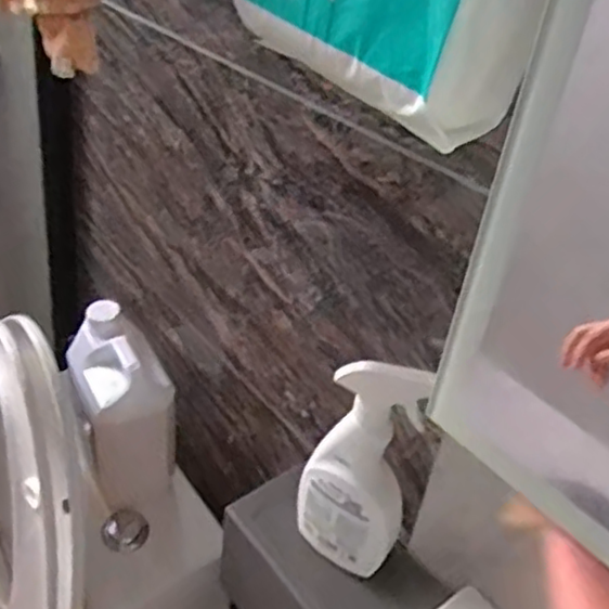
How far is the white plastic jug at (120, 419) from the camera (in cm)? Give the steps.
Edge pixels: (98, 301), (153, 502)
Physical size ≈ 27.4 cm
Size in the image = √((153 - 98)² + (502 - 301)²) = 208 px
Focal length ≈ 700 px
Depth = focal length × physical size / size in the image = 700 × 27.4 / 208 = 92.2 cm
